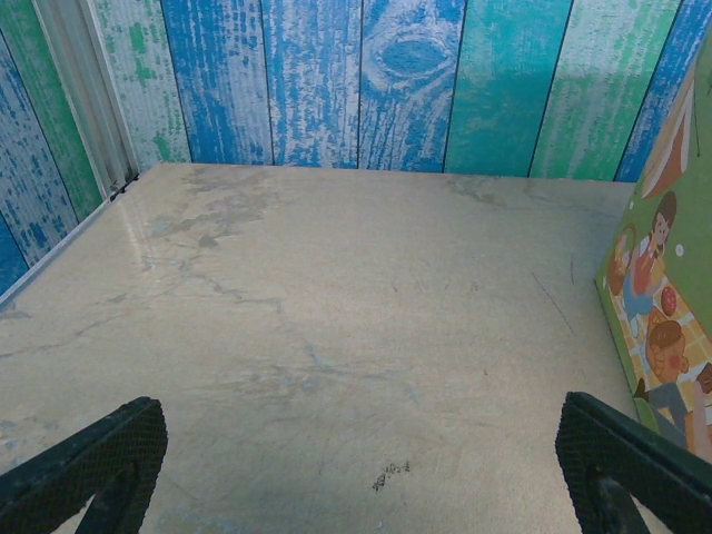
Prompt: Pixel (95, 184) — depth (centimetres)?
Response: 47.0

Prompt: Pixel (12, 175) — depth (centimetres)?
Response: 36.0

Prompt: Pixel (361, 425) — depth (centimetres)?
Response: 22.3

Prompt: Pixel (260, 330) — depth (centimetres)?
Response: 27.5

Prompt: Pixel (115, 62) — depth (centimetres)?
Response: 43.7

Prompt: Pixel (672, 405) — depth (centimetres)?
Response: 19.7

